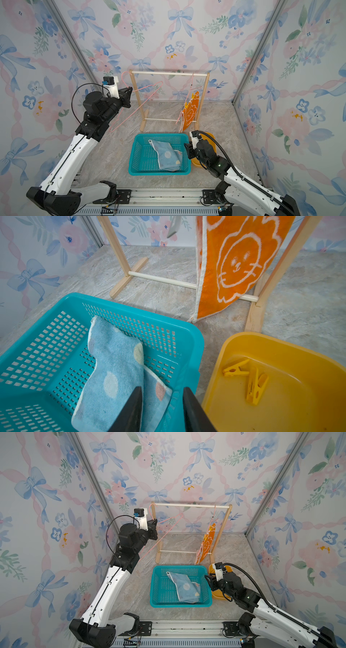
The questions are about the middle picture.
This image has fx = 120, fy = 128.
Input: L/R offset to the perforated teal basket located at [187, 331] from the tips? Reply in plain English.
Output: 33 millimeters to the right to line up with the perforated teal basket located at [187, 331].
Input: 150 millimeters forward along the gripper axis — would that still leave it short of the smooth yellow tub located at [271, 338]? Answer yes or no.
Output: no
Input: Determine if the end effector, advanced 40 millimeters along its pointing direction, would still be short of the soft blue towel located at [112, 371]. Answer yes or no.
Output: yes
Input: How far laterally do the gripper fingers have to travel to be aligned with the smooth yellow tub located at [271, 338]? Reply in plain English.
Output: Probably 174 millimeters to the right.
Input: how much further forward from the fingertips to the perforated teal basket located at [187, 331]
Reply in plain English.
Output: About 106 millimeters, forward only.
Input: To grab the soft blue towel located at [112, 371], do I steer left or right? Reply in plain English.
Output: My answer: left.
